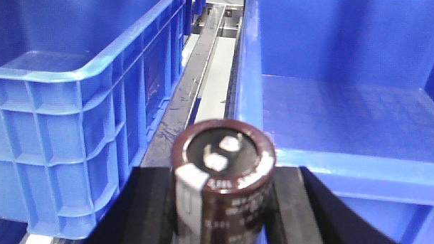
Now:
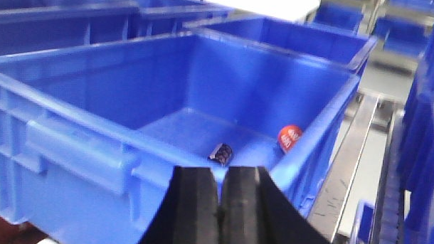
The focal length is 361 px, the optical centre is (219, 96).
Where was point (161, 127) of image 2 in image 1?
hidden
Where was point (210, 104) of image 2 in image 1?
[56, 41]
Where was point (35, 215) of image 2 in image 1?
out of view
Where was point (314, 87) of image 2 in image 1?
[151, 0]
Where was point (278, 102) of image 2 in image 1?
[123, 22]
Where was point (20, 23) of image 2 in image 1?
out of view
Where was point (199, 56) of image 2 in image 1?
out of view
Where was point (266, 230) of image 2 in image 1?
on the gripper
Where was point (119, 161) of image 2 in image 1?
out of view
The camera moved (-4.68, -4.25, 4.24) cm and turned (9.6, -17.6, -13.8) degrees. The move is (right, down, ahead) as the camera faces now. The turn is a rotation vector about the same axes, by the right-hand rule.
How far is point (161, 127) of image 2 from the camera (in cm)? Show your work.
In image 1: hidden, so can't triangulate
Depth: about 62.9 cm
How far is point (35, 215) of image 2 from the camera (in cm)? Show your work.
In image 1: out of view, so can't triangulate
Depth: about 36.9 cm
